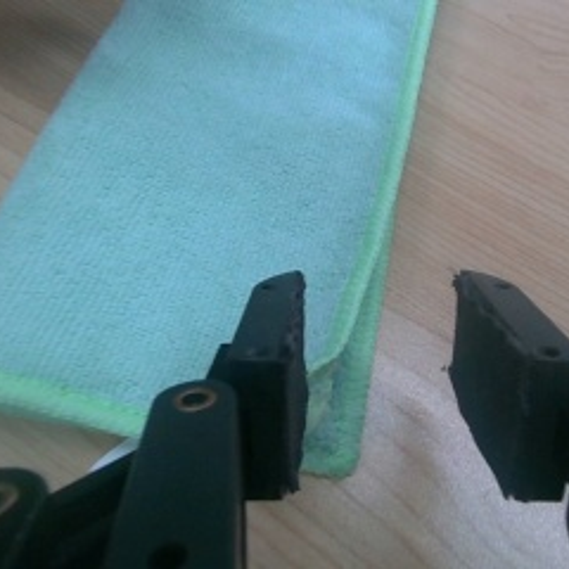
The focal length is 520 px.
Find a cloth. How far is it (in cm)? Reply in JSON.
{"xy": [193, 193], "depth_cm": 17.6}
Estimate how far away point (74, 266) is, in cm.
16.1
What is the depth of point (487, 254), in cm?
16.4
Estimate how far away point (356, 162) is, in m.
0.18
